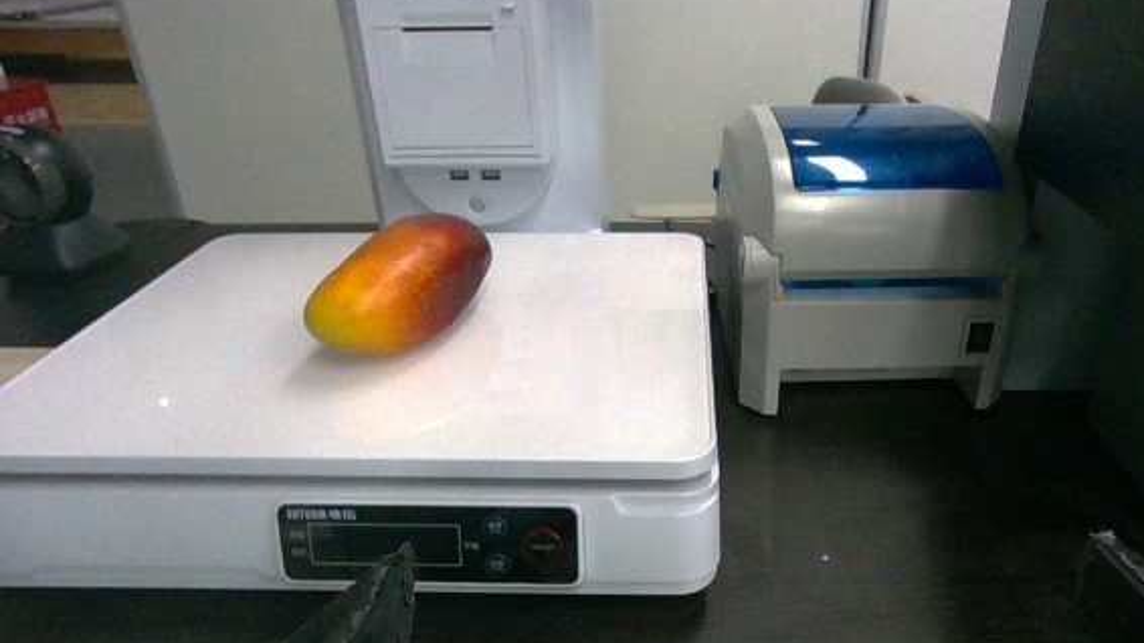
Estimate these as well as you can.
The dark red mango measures 6 centimeters across.
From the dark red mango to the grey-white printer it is 27 centimeters.
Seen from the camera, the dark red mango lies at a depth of 41 centimeters.
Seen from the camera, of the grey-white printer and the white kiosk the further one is the white kiosk.
